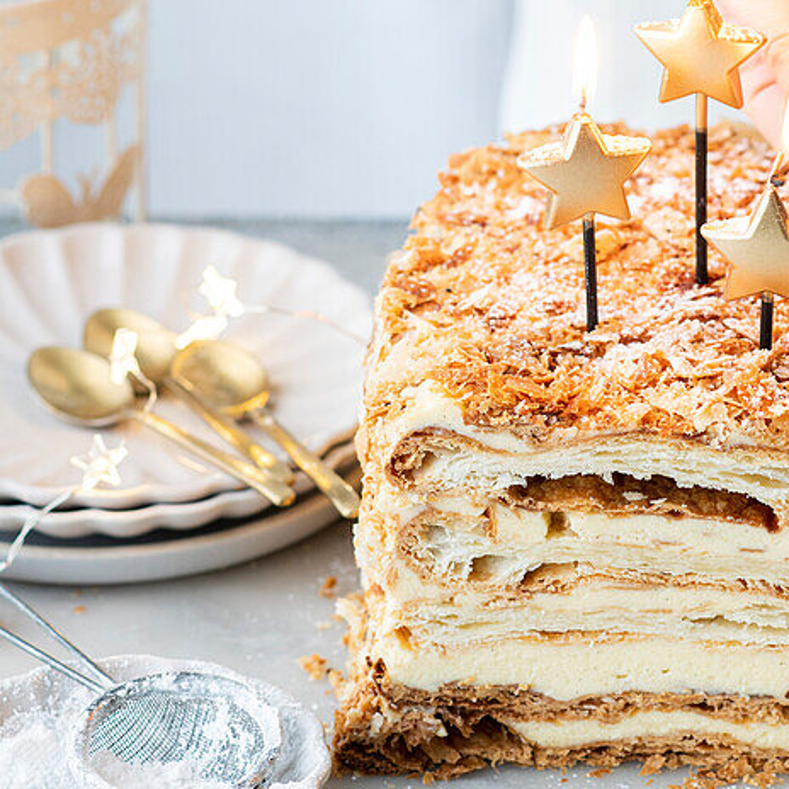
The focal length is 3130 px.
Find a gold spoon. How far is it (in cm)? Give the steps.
Position in the image: (118, 403)
Edges: (29, 359), (293, 497)
Apparent span = sqrt((293 - 29)^2 + (497 - 359)^2) = 298 px
Actual span ≈ 8.1 cm
Depth = focal length * actual span / apparent span = 3130 * 8.1 / 298 = 85.1 cm
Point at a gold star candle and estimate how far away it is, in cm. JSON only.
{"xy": [703, 60], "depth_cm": 73.9}
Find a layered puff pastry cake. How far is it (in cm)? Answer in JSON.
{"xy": [667, 488], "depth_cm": 72.0}
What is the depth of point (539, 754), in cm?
75.1
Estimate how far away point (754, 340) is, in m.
0.727
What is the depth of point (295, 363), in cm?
87.7
